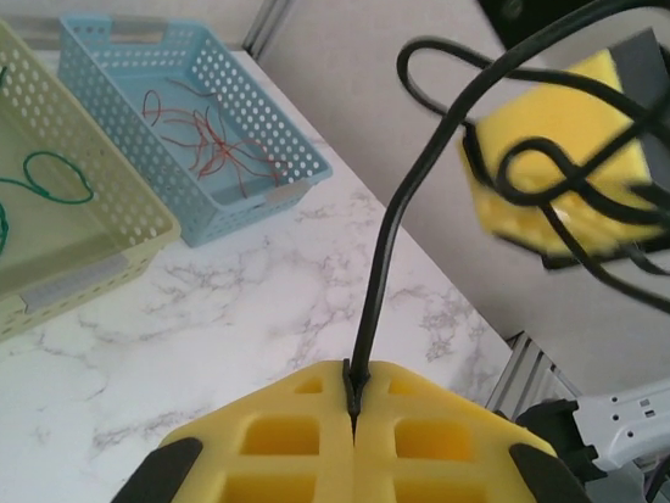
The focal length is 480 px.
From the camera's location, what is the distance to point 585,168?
0.107 m

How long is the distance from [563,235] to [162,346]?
39.5cm

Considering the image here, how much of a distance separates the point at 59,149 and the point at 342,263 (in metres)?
0.360

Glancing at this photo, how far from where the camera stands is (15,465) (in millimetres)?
336

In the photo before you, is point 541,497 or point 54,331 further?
point 54,331

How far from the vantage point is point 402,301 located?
68.3 cm

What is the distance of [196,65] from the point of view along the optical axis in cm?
69.0

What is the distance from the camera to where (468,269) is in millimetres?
839

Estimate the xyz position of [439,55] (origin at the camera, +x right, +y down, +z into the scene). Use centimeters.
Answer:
(16.6, -31.2, 74.3)

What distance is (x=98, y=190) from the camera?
0.469 metres

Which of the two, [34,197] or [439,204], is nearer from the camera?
[34,197]

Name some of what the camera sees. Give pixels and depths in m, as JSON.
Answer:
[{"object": "green basket", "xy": [73, 257], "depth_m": 0.446}, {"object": "blue basket", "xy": [122, 111], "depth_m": 0.503}]

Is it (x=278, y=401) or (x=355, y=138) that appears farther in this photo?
(x=355, y=138)

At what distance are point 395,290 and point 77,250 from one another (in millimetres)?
411

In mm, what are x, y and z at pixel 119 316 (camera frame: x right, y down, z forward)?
(-197, 59, 441)

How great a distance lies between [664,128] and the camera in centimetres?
11.4

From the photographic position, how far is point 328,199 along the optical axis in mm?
732

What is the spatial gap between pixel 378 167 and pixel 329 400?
814 mm
